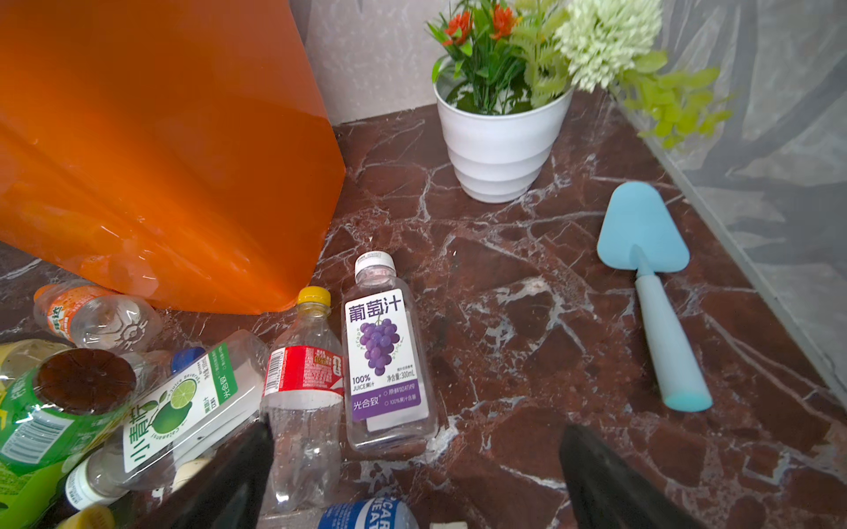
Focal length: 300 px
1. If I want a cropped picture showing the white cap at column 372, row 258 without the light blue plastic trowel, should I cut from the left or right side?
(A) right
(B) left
A
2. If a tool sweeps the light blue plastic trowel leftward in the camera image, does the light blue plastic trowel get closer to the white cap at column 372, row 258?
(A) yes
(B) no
A
